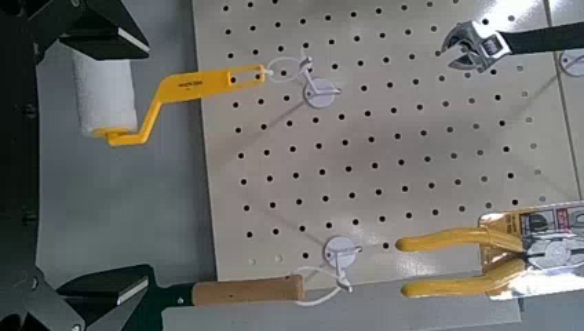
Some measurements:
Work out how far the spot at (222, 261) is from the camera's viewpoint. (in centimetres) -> 32.5 cm
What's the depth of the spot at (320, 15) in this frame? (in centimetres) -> 34.0 cm
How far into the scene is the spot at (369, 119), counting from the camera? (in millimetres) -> 329 mm
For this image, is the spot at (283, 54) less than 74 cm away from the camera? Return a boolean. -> true
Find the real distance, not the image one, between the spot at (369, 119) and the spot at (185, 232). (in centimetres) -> 25.5 cm
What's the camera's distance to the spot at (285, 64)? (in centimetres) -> 33.7 cm
